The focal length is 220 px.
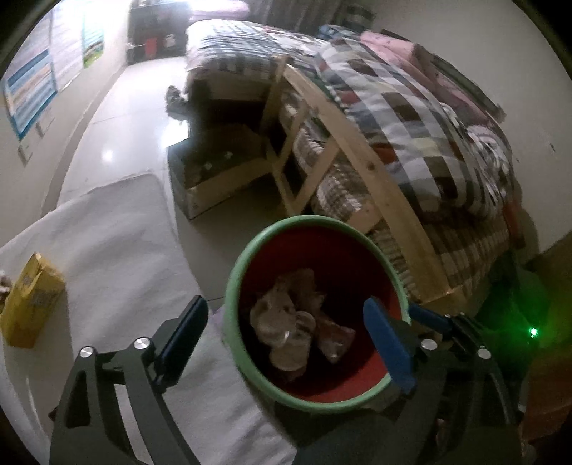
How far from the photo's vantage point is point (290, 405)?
0.585 feet

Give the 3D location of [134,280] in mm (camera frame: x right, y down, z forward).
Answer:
(-180, 46, 212)

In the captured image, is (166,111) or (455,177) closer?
(455,177)

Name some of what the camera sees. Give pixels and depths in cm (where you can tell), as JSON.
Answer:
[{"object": "yellow packet", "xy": [32, 304]}, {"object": "green light", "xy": [533, 332]}, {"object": "white cloth", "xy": [107, 243], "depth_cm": 21.6}]

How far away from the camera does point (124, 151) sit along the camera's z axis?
80.7 centimetres

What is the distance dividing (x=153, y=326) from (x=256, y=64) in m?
0.754

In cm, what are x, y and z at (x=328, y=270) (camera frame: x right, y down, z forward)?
(6.9, 4.8, 36.2)

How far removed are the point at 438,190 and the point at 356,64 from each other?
44.0 centimetres

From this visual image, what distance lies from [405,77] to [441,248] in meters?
0.521

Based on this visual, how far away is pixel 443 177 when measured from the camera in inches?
14.37

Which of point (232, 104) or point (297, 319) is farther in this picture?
point (232, 104)

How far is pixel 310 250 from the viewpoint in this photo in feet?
1.085

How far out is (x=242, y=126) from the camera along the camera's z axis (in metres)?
0.688

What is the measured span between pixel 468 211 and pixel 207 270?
2.654ft

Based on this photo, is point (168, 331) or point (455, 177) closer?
point (168, 331)

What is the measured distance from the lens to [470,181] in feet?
1.255

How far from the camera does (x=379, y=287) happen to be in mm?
315

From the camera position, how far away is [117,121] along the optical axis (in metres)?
0.880
